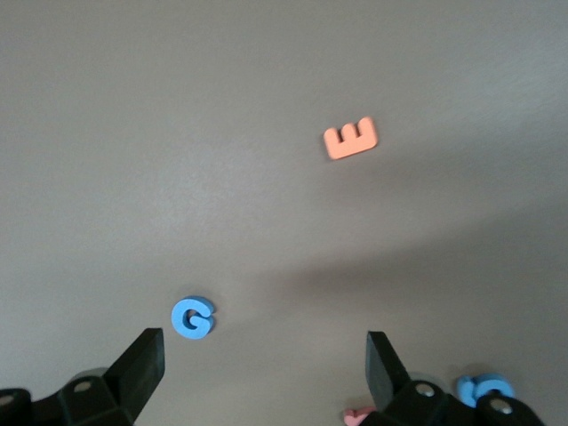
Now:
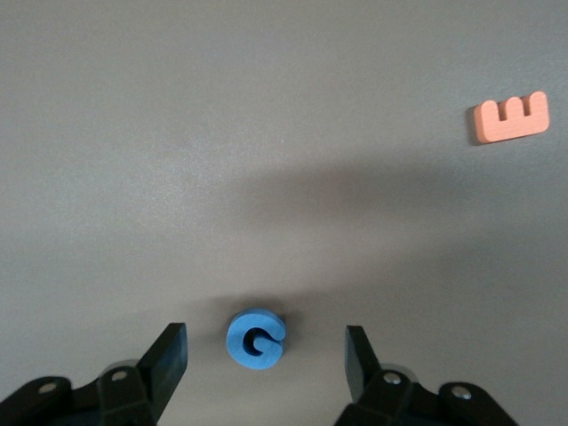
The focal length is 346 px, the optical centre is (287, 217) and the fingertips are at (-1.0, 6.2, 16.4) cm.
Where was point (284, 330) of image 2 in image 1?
[209, 309]
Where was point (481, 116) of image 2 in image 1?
[326, 142]
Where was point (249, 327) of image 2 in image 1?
[185, 309]
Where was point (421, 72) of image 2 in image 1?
[282, 114]
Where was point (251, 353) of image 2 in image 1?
[189, 327]
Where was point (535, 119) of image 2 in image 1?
[366, 138]
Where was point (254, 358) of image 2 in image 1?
[192, 331]
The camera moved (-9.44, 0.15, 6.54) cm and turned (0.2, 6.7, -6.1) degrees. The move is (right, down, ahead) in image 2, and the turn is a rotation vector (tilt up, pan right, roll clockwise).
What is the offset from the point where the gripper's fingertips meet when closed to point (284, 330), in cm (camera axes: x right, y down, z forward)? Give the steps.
Same point in image 1: (209, 309)
Lens distortion: small
Without the rotation = (209, 309) rotated by (-0.2, -6.7, 6.1) degrees = (155, 302)
Parallax in x = 155 - 284 = -129 px
Pixels from centre = 155 - 287 = -132 px
Depth = (focal length · move right - pixels from centre · move ahead) / parallax = (346 · (-9.44) - (-132) · 6.54) / (-129) = (-3266.24 - (-863.28)) / (-129) = -2402.96 / (-129) = 18.6 cm
Right of the camera = (x - centre x) · depth / focal length = (284 - 287) · 18.6 / 346 = -0.2 cm
Down from the camera = (y - centre y) · depth / focal length = (330 - 217) · 18.6 / 346 = 6.1 cm
Offset = (right, down, depth) - fingertips = (-0.2, 6.1, 18.6) - (-1.0, 6.2, 16.4) = (0.8, -0.1, 2.2) cm
Between the fingers? no
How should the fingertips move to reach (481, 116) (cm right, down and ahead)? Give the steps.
Same point in image 1: (326, 142)
Lens distortion: small
Without the rotation = (326, 142) rotated by (-0.2, -6.7, 6.1) degrees = (293, 146)
Parallax in x = 293 - 481 = -188 px
Pixels from centre = 293 - 287 = 6 px
Depth = (focal length · move right - pixels from centre · move ahead) / parallax = (346 · (-9.44) - 6 · 6.54) / (-188) = (-3266.24 - 39.24) / (-188) = -3305.48 / (-188) = 17.6 cm
Right of the camera = (x - centre x) · depth / focal length = (481 - 287) · 17.6 / 346 = 9.9 cm
Down from the camera = (y - centre y) · depth / focal length = (116 - 217) · 17.6 / 346 = -5.1 cm
Offset = (right, down, depth) - fingertips = (9.9, -5.1, 17.6) - (-1.0, 6.2, 16.4) = (10.9, -11.3, 1.2) cm
Between the fingers? no
